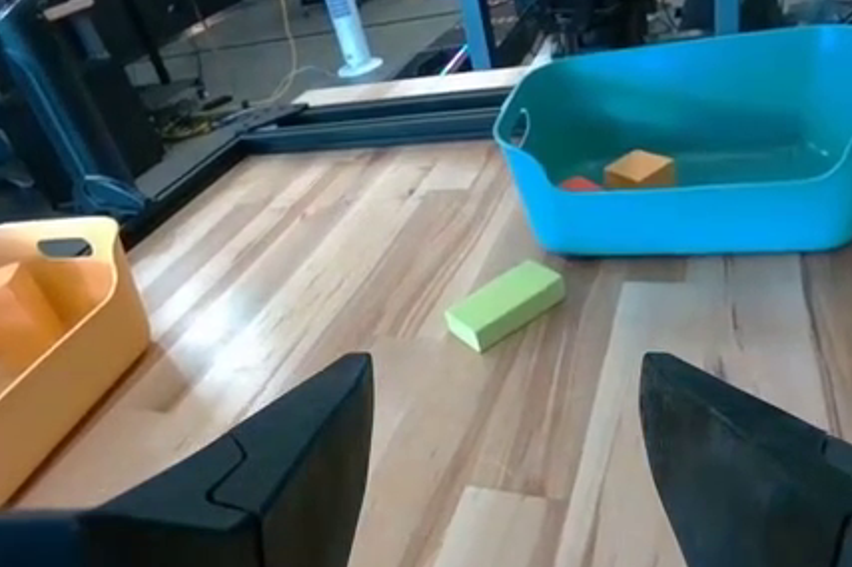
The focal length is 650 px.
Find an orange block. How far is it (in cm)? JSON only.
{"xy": [643, 168], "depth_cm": 39.3}
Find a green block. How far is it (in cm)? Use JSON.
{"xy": [511, 300], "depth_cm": 34.3}
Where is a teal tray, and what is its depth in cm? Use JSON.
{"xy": [751, 104], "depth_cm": 41.8}
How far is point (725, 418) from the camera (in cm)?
8.1
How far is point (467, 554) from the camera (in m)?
0.242
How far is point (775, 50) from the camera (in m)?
0.399
